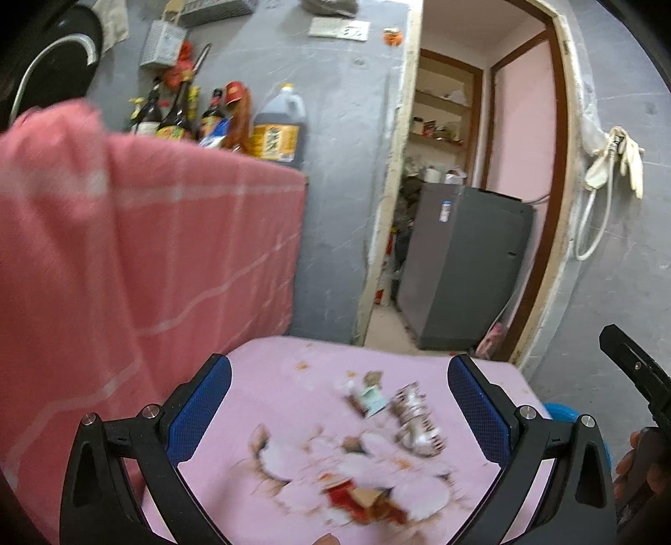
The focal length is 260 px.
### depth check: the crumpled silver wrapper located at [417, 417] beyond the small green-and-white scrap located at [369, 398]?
No

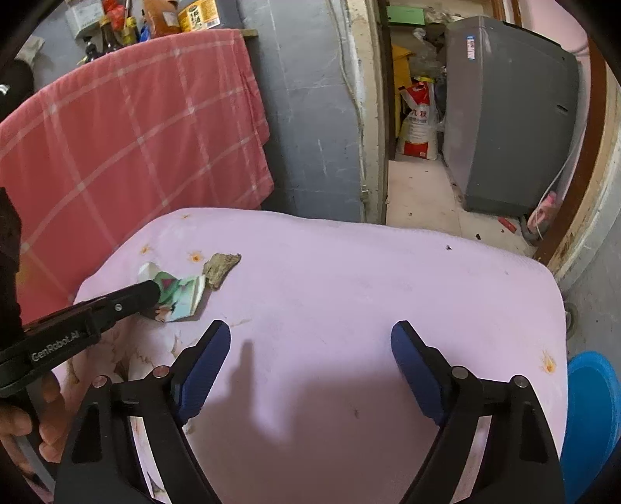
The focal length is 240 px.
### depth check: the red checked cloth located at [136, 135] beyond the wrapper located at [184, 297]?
Yes

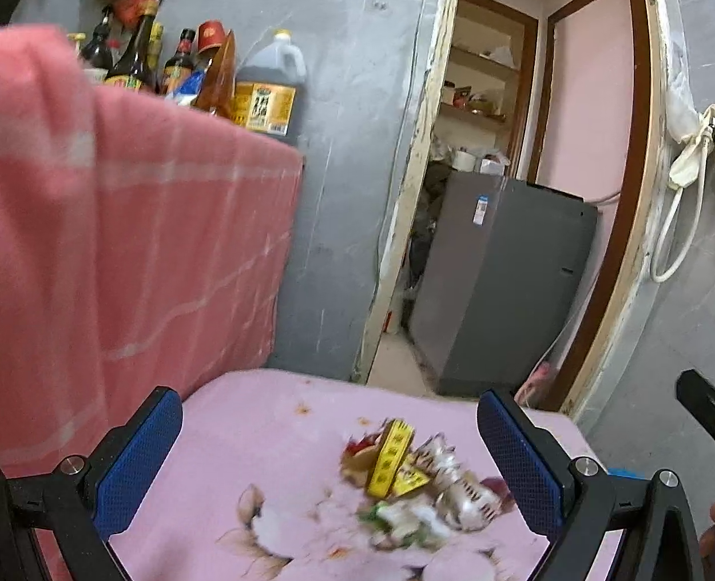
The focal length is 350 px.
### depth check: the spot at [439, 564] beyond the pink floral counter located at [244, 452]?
No

